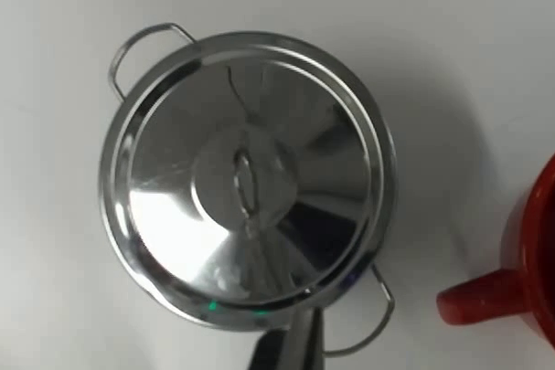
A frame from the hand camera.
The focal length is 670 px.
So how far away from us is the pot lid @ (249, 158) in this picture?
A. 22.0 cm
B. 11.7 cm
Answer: A
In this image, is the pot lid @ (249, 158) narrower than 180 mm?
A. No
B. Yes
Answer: B
